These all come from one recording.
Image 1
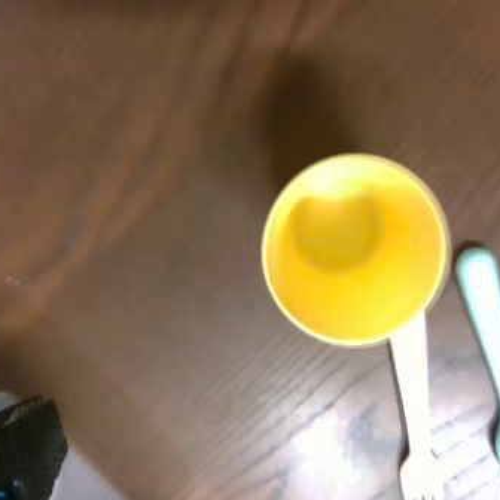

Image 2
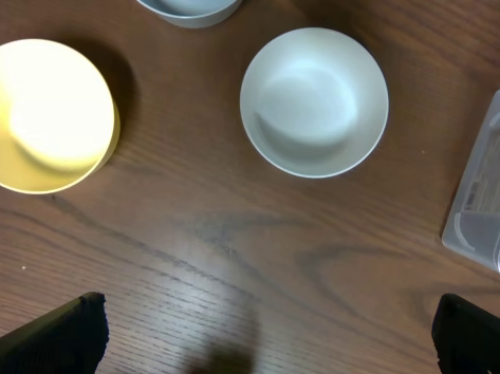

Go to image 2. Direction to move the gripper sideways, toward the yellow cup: left.
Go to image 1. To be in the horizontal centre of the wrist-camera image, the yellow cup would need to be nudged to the left.
